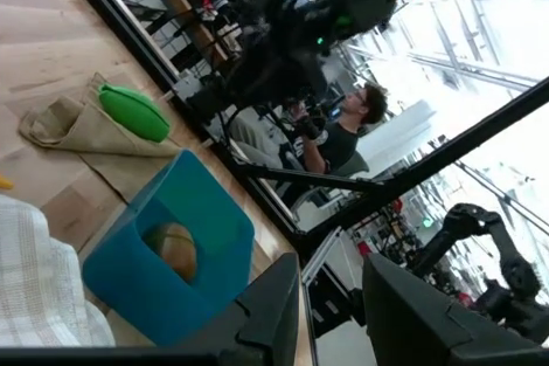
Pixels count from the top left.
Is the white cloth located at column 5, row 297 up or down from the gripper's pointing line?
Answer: Down.
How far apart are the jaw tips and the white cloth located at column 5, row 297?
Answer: 19.3 centimeters.
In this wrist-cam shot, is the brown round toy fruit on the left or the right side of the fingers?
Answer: Left.
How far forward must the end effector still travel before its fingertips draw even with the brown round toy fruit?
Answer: 20.5 centimeters.
